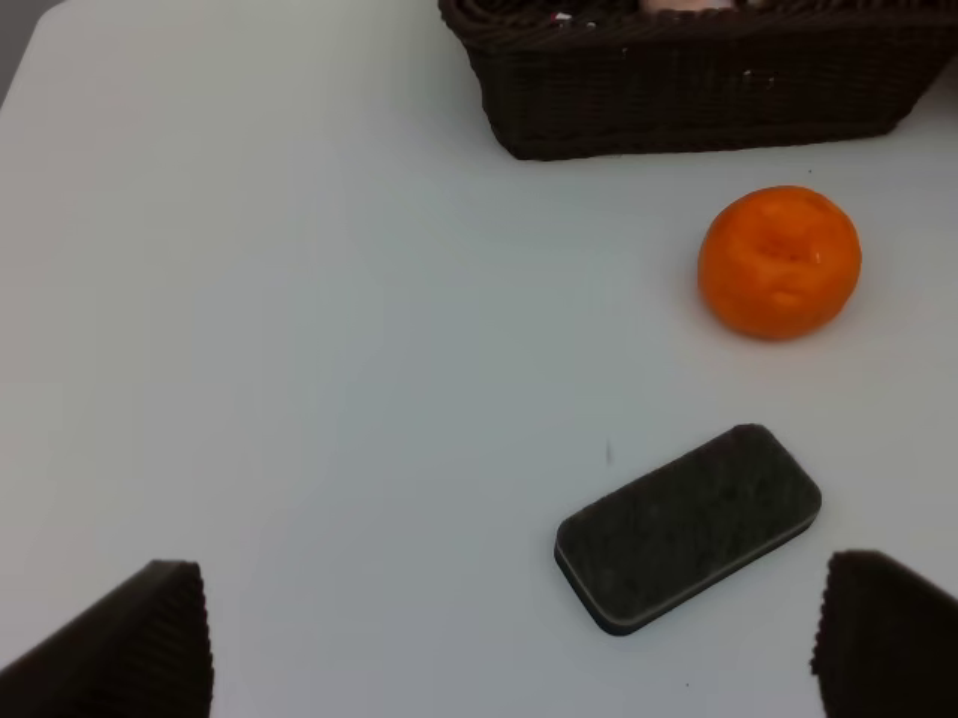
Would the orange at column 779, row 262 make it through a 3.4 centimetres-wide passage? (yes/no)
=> no
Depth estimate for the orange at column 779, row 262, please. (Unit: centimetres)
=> 42.0
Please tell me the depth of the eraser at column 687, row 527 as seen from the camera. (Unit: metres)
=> 0.378
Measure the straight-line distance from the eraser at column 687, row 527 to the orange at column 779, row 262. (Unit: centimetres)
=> 13.2
